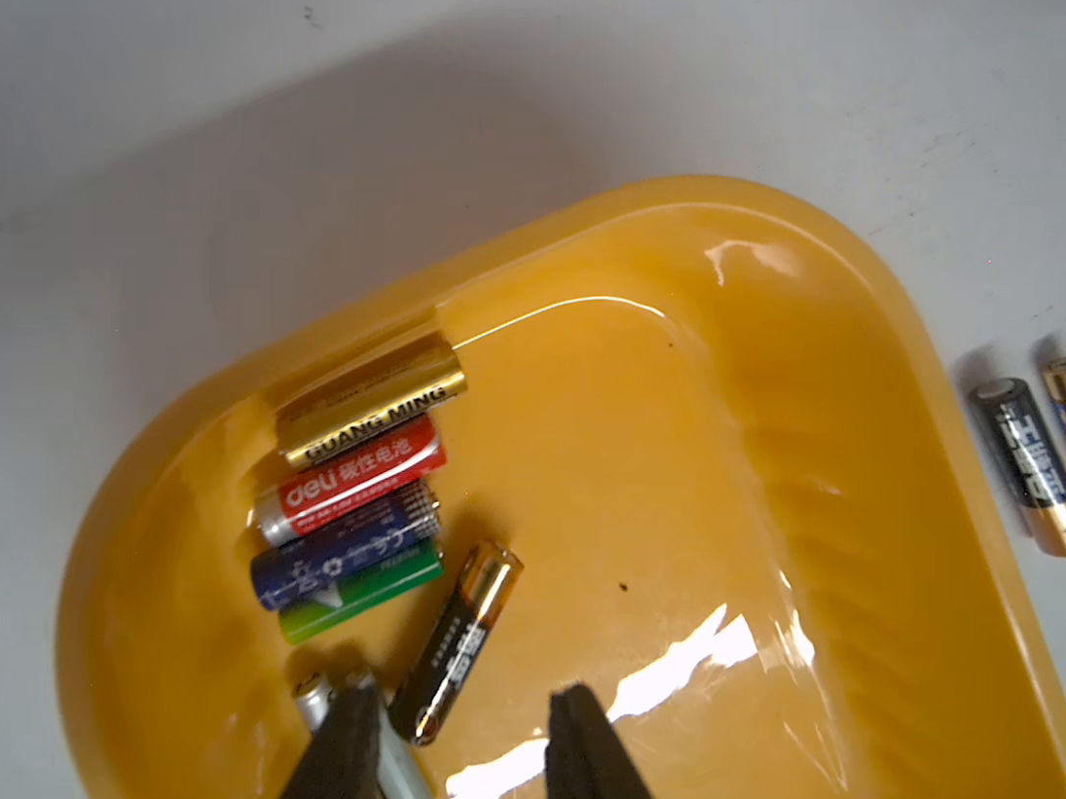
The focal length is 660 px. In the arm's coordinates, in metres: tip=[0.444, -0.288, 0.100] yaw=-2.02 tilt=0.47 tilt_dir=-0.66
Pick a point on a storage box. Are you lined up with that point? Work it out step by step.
Storage box: pixel (808, 577)
Spot straight below the gripper: (440, 551)
Offset right in the image ≈ 0.102 m
Offset up in the image ≈ -0.012 m
Image right, in the arm's axes = (cos(yaw), sin(yaw)) = (cos(-2.02), sin(-2.02)) = (-0.434, -0.901)
Image up, in the arm's axes = (-sin(yaw), cos(yaw)) = (0.901, -0.434)
Move = offset right × image right + offset up × image up = 0.102 × (-0.434, -0.901) + (-0.012) × (0.901, -0.434) = (-0.055, -0.087) m
Target = tip + move = (0.444, -0.288) + (-0.055, -0.087) = (0.389, -0.375) m
Distance to move = √((-0.055)² + (-0.087)²) = 0.103 m
Lined up (within 0.02 m)? 0.103 ≥ 0.02, so no
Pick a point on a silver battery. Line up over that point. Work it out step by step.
Silver battery: pixel (409, 789)
Spot straight below the gripper: (440, 551)
Offset right in the image ≈ -0.008 m
Offset up in the image ≈ -0.059 m
Image right, in the arm's axes = (cos(yaw), sin(yaw)) = (cos(-2.02), sin(-2.02)) = (-0.434, -0.901)
Image up, in the arm's axes = (-sin(yaw), cos(yaw)) = (0.901, -0.434)
Move = offset right × image right + offset up × image up = -0.008 × (-0.434, -0.901) + (-0.059) × (0.901, -0.434) = (-0.050, 0.033) m
Target = tip + move = (0.444, -0.288) + (-0.050, 0.033) = (0.394, -0.255) m
Distance to move = √((-0.050)² + 0.033²) = 0.060 m
Lined up before the move (within 0.02 m)? 0.060 ≥ 0.02, so no
